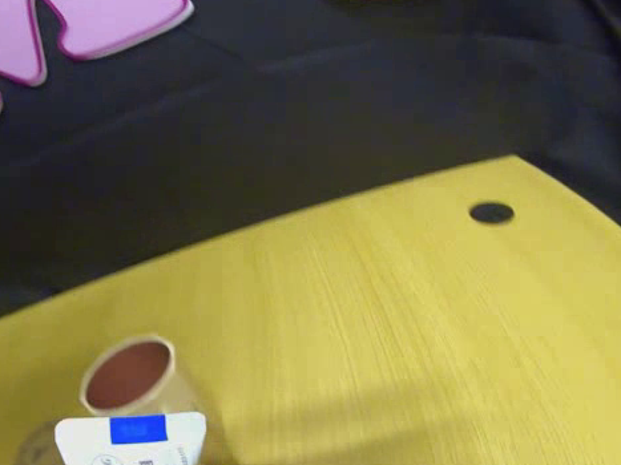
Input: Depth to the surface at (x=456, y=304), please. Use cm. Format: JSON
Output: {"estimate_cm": 32.2}
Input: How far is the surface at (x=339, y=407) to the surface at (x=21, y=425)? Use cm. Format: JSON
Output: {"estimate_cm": 32.2}
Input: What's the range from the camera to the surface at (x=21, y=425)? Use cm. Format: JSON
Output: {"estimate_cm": 31.2}
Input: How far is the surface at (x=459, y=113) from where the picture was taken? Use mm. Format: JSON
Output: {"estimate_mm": 551}
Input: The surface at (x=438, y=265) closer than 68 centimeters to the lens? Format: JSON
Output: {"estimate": true}
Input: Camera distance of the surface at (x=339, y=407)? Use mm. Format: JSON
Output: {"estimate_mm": 262}
